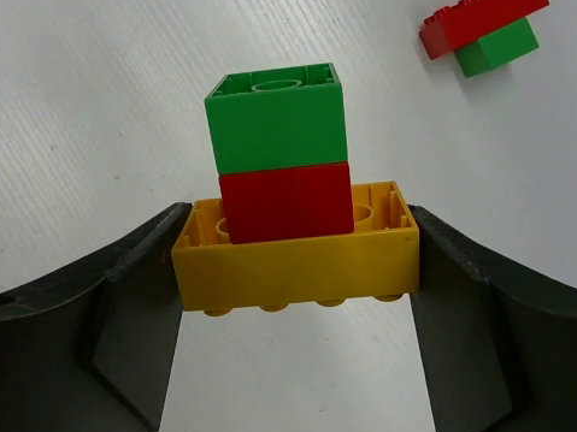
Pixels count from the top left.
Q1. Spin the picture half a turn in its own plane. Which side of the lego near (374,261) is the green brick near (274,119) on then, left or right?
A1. right

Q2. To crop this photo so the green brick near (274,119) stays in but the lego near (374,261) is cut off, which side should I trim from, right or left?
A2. right

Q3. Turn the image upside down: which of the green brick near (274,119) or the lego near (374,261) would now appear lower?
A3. the green brick

